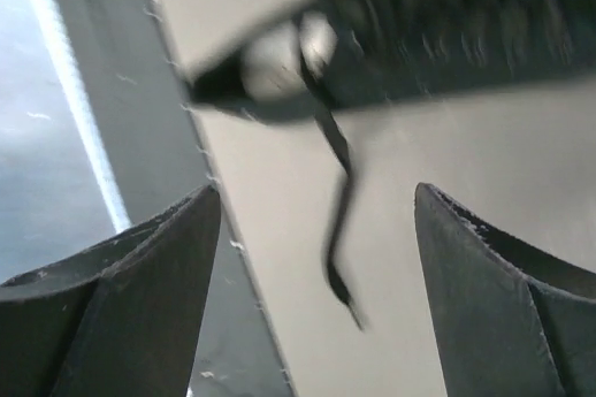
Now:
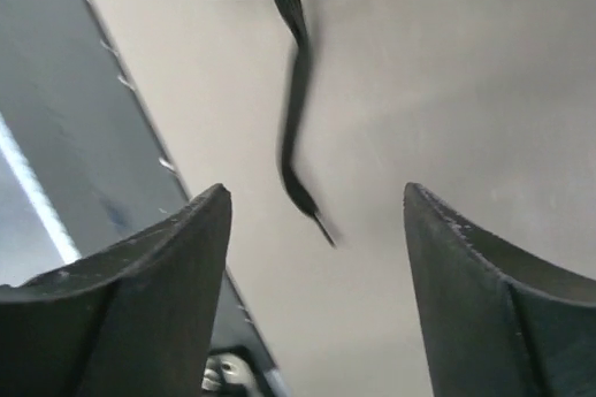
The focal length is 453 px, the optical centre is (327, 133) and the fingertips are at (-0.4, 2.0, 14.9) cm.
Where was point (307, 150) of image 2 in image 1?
[347, 251]
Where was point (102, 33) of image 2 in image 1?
[199, 140]
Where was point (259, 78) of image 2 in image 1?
[314, 192]
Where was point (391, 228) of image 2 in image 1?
[410, 323]
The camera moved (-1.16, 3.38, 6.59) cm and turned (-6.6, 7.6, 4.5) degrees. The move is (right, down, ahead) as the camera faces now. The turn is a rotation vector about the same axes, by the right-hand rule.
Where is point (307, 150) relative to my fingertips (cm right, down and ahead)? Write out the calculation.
Match in image 1: (347, 251)
Lens distortion: small
Without the rotation = (347, 251) rotated by (6.6, -7.6, -4.5) degrees = (294, 197)
Disparity in y = 197 - 150 = 47 px
Pixels from centre = 197 - 133 = 64 px
Depth = (focal length * move down - pixels from centre * move ahead) / disparity = (453 * 3.38 - 64 * 6.59) / 47 = (1531.14 - 421.76) / 47 = 1109.38 / 47 = 23.6 cm
Right of the camera = (x - centre x) * depth / focal length = (307 - 327) * 23.6 / 453 = -1.0 cm
Down from the camera = (y - centre y) * depth / focal length = (150 - 133) * 23.6 / 453 = 0.9 cm
From the fingertips = (right, down, depth) - fingertips = (-1.0, 0.9, 23.6) - (-0.4, 2.0, 14.9) = (-0.6, -1.1, 8.7) cm
Between the fingers? no
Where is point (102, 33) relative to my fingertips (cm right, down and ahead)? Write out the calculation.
Match in image 1: (199, 140)
Lens distortion: small
Without the rotation = (199, 140) rotated by (6.6, -7.6, -4.5) degrees = (129, 100)
Disparity in y = 100 - 33 = 67 px
Pixels from centre = 100 - 133 = -33 px
Depth = (focal length * move down - pixels from centre * move ahead) / disparity = (453 * 3.38 - (-33) * 6.59) / 67 = (1531.14 - (-217.47)) / 67 = 1748.61 / 67 = 26.1 cm
Right of the camera = (x - centre x) * depth / focal length = (102 - 327) * 26.1 / 453 = -13.0 cm
Down from the camera = (y - centre y) * depth / focal length = (33 - 133) * 26.1 / 453 = -5.8 cm
From the fingertips = (right, down, depth) - fingertips = (-13.0, -5.8, 26.1) - (-0.4, 2.0, 14.9) = (-12.6, -7.8, 11.2) cm
Between the fingers? no
